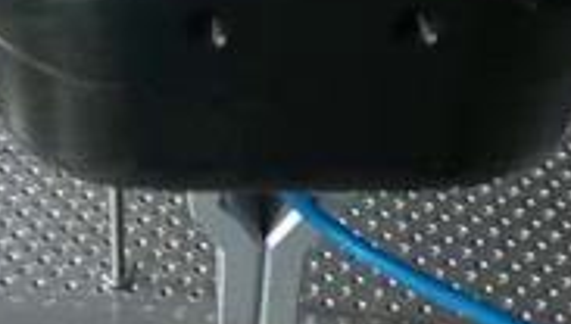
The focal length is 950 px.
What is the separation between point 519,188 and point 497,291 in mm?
100

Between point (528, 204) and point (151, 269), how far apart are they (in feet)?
0.868

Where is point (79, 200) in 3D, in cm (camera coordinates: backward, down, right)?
(-62.8, 2.6, -13.8)

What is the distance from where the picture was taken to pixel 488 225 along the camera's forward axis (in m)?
0.650

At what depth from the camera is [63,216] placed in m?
0.615

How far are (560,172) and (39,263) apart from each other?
369 mm

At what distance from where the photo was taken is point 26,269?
0.579 m

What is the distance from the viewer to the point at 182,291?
0.580 metres

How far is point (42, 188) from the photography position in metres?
0.632

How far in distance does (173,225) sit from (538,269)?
9.31 inches

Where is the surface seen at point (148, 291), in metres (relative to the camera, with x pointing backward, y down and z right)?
(-0.577, 0.080, -0.084)

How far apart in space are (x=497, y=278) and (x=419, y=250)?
0.051 m

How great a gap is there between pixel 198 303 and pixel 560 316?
0.223 m

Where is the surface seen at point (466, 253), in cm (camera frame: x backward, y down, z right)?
(-63.0, 6.0, 11.7)

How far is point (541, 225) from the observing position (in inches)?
25.76

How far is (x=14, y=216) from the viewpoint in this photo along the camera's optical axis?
0.610 m

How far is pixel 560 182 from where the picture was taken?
689mm

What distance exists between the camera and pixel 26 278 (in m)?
0.573
